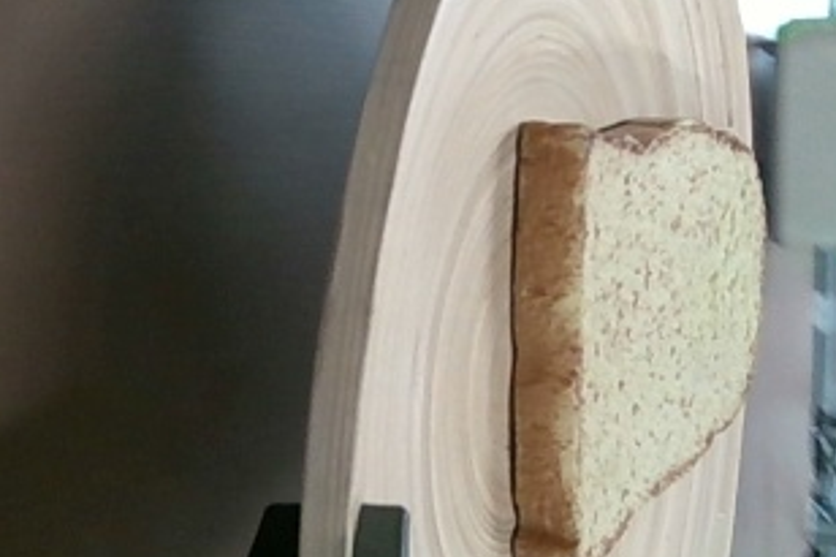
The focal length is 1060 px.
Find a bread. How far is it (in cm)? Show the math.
Location: (639, 213)
Opposite edges: (639, 123), (639, 506)
Size in pixels = 506 - 123 = 383 px
Physical size ≈ 10.5 cm
Distance from the camera = focal length · physical size / size in pixels = 1060 · 10.5 / 383 = 29.1 cm
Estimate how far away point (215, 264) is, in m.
0.258
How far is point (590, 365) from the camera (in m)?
0.260
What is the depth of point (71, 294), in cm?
21.4
